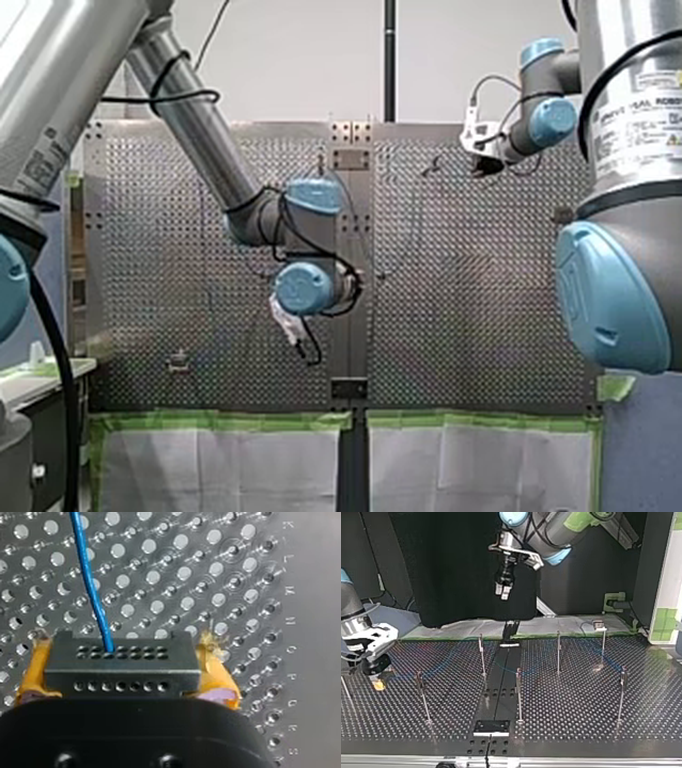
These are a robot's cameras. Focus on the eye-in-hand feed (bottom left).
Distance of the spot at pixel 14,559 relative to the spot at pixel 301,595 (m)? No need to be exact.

0.19 meters

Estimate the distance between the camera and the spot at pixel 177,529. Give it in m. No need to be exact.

0.26 meters

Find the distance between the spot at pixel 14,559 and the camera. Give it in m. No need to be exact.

0.26 meters

